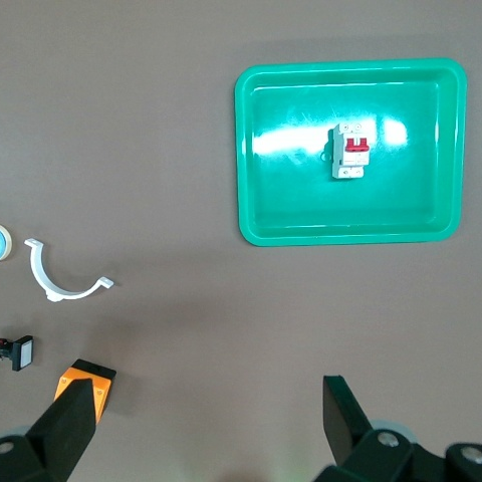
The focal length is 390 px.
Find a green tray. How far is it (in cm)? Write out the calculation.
Pixel: (409, 102)
Edges: (237, 156), (463, 148)
Size in pixels = √((463 - 237)² + (156 - 148)²) = 226 px
Physical size ≈ 33.6 cm
Depth = focal length · physical size / size in pixels = 390 · 33.6 / 226 = 58.0 cm
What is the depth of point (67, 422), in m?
0.125
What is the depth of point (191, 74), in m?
0.589
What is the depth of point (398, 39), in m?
0.572
